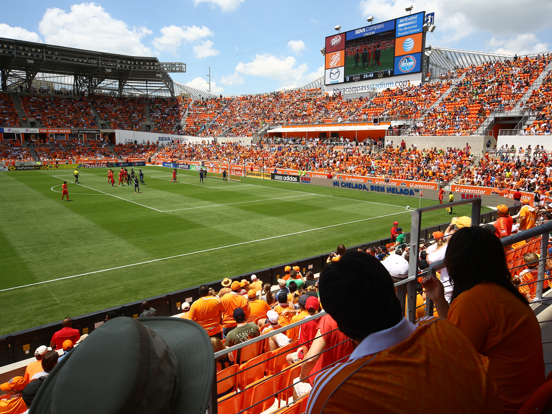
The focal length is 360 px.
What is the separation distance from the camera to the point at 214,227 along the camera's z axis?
19659 mm

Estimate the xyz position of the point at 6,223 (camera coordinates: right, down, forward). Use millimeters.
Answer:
(-14600, 887, 20028)

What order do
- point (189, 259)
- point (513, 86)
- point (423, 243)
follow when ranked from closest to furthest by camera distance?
point (423, 243) → point (189, 259) → point (513, 86)

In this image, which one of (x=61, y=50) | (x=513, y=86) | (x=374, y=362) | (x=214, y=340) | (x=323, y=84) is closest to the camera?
(x=374, y=362)

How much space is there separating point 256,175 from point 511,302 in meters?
42.9

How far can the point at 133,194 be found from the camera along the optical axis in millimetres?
30325

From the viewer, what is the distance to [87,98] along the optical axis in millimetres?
69841

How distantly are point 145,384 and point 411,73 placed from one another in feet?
173

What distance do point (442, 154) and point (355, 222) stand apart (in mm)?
17970

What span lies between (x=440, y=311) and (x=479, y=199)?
1.32 meters

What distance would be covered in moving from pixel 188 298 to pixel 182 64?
69.4 metres

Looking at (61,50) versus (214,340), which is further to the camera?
(61,50)

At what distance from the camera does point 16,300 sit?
11160mm

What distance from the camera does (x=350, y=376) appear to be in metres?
1.54

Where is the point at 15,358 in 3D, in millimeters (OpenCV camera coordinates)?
(-5144, 2997, 7284)

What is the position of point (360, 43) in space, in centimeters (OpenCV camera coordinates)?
(1204, -2317, 5114)

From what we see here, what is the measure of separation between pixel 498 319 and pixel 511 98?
40.9 meters

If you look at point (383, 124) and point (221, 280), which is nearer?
point (221, 280)

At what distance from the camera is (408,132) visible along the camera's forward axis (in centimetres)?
4057

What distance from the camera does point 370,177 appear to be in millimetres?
33713

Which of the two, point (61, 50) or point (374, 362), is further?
point (61, 50)

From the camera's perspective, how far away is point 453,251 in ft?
8.93

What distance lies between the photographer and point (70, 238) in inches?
692
